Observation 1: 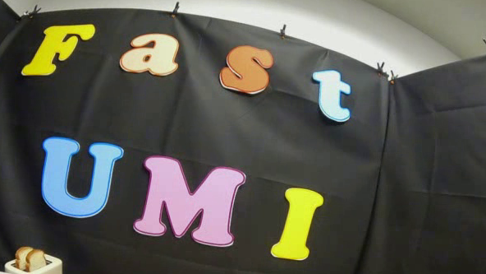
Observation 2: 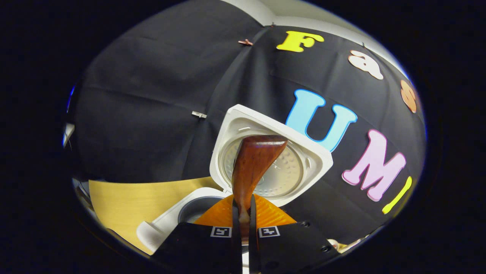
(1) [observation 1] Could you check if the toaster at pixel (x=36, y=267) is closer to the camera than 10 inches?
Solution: no
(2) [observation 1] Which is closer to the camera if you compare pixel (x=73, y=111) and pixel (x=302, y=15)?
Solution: pixel (x=73, y=111)
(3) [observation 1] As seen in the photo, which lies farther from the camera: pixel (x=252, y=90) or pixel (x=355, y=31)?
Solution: pixel (x=355, y=31)
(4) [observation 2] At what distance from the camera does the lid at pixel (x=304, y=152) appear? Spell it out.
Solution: eight inches
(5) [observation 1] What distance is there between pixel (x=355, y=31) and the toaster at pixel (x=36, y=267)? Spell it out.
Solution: seventy-nine inches
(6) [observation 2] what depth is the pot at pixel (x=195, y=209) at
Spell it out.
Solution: nine inches
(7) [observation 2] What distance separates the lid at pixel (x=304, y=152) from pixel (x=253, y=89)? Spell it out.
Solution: twenty-one inches
